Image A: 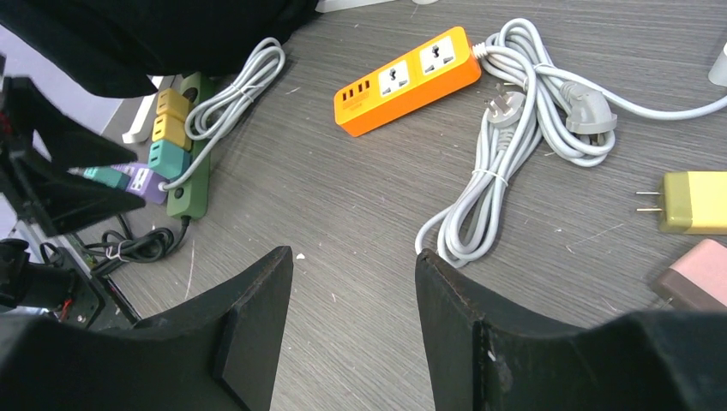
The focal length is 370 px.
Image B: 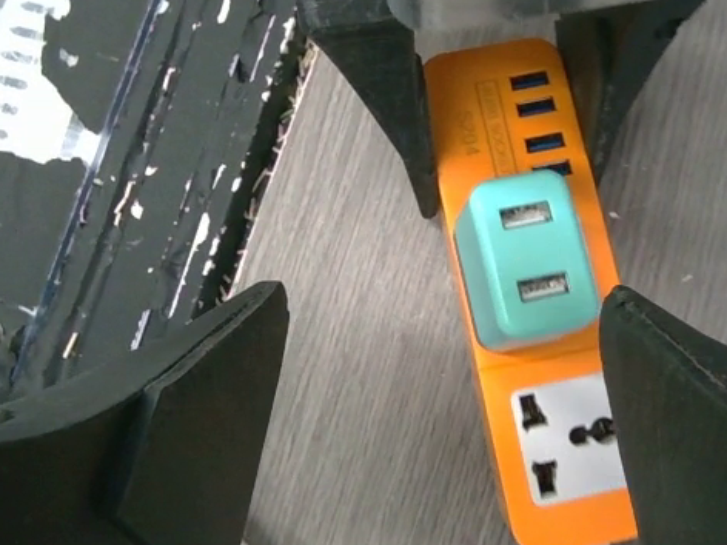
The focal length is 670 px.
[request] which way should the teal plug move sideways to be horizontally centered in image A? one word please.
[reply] right
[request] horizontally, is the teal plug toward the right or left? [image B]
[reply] right
